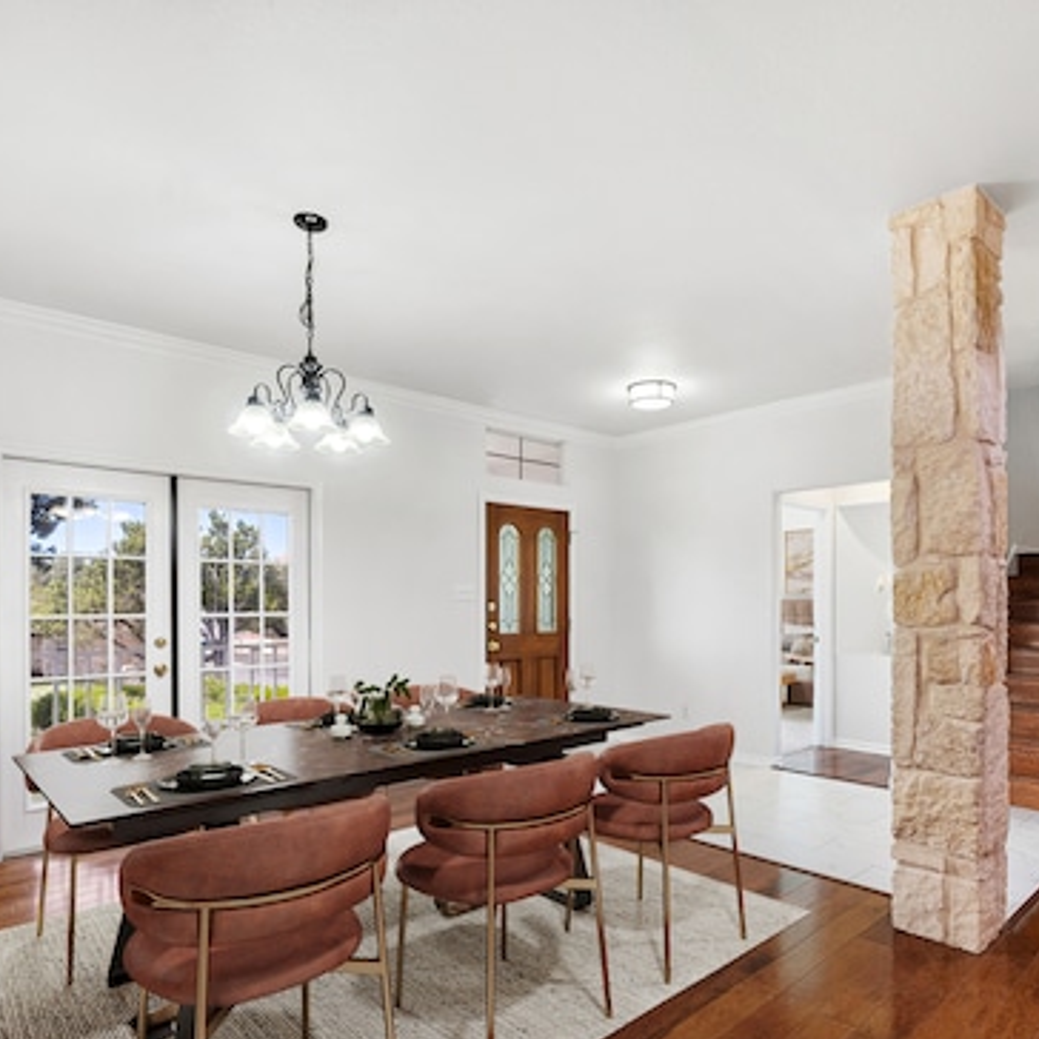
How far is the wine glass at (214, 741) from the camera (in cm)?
261.4
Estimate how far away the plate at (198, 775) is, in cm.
212.5
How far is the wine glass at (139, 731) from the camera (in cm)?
263.9
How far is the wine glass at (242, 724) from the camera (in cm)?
263.7
